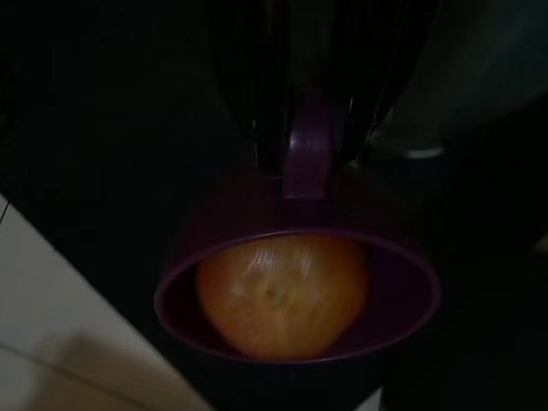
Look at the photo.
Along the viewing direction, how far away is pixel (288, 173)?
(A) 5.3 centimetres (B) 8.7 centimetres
(B)
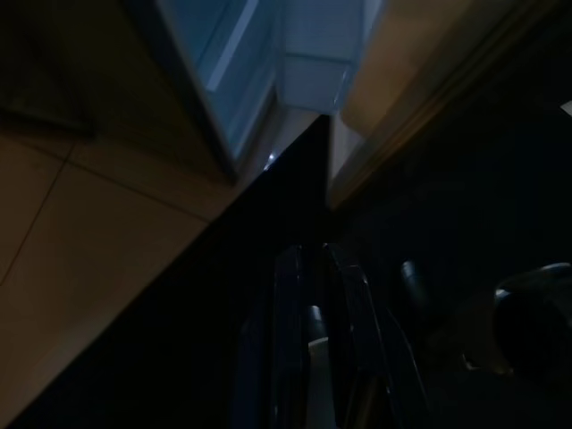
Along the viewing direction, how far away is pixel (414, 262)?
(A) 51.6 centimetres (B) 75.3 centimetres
(B)
